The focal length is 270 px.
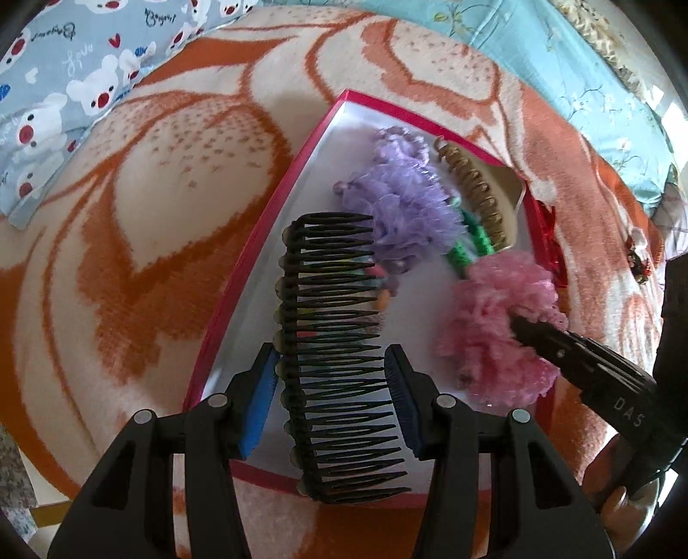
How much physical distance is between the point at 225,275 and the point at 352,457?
111mm

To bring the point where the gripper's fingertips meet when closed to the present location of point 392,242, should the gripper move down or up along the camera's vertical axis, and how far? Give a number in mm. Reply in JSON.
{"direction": "up", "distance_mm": 55}

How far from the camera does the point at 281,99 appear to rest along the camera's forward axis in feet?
0.723

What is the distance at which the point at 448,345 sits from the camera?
13.3 centimetres

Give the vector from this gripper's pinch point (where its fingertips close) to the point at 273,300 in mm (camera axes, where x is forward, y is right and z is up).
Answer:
(8, -30, 24)

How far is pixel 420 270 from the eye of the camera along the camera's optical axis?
6.49 inches

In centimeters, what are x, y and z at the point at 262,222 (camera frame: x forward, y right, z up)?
(12.6, -3.4, 2.9)

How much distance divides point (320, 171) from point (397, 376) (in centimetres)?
14.1

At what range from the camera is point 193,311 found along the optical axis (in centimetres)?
12.6

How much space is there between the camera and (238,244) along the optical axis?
148 mm

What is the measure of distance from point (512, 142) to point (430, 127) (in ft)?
0.708

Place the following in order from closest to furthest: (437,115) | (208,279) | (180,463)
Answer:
(180,463)
(208,279)
(437,115)

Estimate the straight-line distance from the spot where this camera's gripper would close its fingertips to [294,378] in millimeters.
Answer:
34

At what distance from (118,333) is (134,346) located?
0.047 feet

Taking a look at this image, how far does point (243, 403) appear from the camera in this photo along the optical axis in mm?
75

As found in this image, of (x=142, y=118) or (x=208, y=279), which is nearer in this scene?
(x=208, y=279)

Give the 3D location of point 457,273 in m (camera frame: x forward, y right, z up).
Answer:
(0.170, 0.088, 0.005)

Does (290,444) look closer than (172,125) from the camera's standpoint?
Yes

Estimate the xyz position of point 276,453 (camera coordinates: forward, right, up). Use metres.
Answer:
(0.103, -0.026, -0.081)

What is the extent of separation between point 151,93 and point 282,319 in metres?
0.319

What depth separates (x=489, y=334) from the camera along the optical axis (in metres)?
0.107

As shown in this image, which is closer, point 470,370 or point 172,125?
point 470,370

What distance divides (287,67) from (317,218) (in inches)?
10.57

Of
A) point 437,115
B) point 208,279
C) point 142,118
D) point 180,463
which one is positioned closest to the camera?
point 180,463

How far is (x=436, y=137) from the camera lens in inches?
8.35

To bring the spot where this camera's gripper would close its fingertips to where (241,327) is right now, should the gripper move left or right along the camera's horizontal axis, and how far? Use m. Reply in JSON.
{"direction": "left", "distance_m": 0.045}

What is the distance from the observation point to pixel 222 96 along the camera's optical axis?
0.209 m
